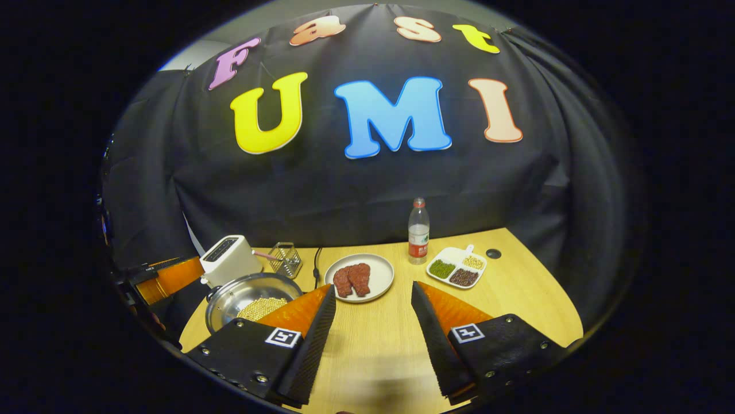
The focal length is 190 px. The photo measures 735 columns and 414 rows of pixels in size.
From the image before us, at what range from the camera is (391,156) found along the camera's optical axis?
20.65 inches

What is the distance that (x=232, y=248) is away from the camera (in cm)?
41.4

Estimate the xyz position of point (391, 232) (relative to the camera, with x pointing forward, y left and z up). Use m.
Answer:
(0.640, -0.082, -0.081)

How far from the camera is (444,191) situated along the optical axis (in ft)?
1.85

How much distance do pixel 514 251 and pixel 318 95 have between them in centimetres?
84.9

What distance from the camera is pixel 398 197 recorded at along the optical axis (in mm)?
583

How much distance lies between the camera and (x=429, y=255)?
56.0 centimetres

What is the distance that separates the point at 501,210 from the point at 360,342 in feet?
2.22

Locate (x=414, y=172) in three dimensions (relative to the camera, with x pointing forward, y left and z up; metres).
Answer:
(0.543, -0.141, 0.138)

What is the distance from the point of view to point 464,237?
24.01 inches

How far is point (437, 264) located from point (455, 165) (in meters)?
0.35

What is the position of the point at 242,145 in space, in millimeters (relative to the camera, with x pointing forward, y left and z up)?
(477, 428, 256)

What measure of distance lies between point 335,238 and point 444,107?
0.62m

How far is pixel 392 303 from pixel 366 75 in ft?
2.43

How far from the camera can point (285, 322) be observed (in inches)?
3.44

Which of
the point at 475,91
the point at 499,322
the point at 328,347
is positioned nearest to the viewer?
the point at 499,322

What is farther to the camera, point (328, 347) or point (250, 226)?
point (250, 226)

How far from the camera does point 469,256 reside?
19.26 inches

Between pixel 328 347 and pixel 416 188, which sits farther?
pixel 416 188

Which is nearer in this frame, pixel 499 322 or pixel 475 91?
pixel 499 322

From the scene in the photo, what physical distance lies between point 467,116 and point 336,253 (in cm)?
69.7

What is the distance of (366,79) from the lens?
1.392 ft

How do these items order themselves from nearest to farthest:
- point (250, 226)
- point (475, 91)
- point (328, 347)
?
point (328, 347) → point (475, 91) → point (250, 226)
